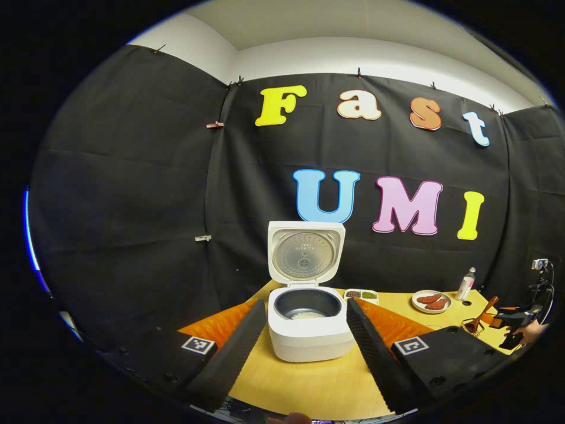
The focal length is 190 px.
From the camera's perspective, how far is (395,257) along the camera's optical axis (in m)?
0.780

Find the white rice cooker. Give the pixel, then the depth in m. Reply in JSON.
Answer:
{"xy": [311, 338], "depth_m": 0.307}

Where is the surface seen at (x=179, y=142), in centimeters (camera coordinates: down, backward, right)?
(-40.4, -81.7, -54.6)

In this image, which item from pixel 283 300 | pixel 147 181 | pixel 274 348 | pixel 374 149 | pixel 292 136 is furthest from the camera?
pixel 292 136

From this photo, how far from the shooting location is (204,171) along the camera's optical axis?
1.002 m

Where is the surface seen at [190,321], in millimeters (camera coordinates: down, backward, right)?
(699, -817, -552)

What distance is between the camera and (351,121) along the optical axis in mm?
829

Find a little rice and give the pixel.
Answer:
(308, 315)

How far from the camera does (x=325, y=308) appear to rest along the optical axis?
0.540 meters

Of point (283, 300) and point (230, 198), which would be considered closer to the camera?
point (283, 300)

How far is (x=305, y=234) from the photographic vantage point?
55.9 centimetres

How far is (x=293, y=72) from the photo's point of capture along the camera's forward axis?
3.046ft

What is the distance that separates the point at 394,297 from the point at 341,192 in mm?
651

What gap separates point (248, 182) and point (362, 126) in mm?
695

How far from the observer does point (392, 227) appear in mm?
790

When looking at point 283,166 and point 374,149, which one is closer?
point 374,149

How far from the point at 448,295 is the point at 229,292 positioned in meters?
1.266

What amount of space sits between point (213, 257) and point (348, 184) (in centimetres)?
88.2

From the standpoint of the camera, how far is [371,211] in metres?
0.828
